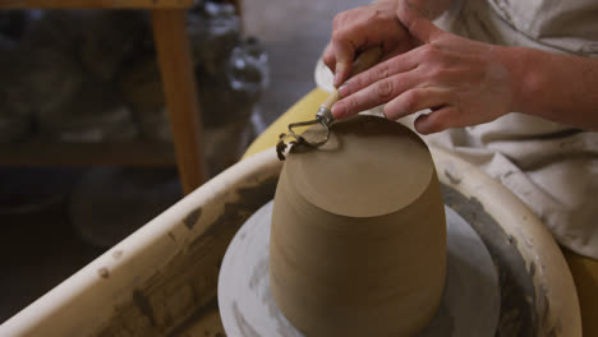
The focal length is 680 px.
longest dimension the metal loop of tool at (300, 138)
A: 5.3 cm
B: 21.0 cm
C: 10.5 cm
A: 5.3 cm
